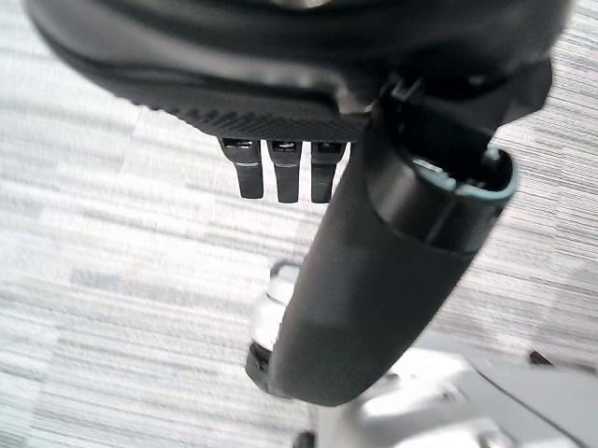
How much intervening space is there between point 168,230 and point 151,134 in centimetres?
20.7

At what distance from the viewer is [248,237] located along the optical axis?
60.0cm

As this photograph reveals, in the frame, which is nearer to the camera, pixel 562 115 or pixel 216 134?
pixel 216 134

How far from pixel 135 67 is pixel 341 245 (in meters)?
0.055

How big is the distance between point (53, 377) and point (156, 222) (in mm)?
371

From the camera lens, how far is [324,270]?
0.080 meters

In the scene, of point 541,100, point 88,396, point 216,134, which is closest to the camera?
point 541,100

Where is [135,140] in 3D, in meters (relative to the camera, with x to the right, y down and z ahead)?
(-0.375, -0.200, 0.599)

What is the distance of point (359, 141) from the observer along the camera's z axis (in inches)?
2.52

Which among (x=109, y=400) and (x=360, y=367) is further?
(x=109, y=400)

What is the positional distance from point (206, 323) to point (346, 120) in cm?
60.8

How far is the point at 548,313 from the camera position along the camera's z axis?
0.645 metres

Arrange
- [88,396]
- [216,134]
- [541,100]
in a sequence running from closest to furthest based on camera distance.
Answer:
[541,100]
[216,134]
[88,396]

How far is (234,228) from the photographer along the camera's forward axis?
0.600 metres

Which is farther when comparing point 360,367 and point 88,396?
point 88,396

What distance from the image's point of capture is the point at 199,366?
0.583 m

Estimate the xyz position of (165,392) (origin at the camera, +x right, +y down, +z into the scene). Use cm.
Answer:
(-29.8, 32.0, 57.6)

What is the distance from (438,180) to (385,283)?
2.9 cm

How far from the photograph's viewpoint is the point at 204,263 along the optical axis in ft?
1.940

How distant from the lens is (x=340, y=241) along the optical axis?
0.073 m

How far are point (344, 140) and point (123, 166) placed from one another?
66.6 centimetres

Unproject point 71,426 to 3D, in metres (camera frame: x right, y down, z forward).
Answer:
(-0.484, 0.384, 0.560)

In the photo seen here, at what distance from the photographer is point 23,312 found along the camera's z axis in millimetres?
566
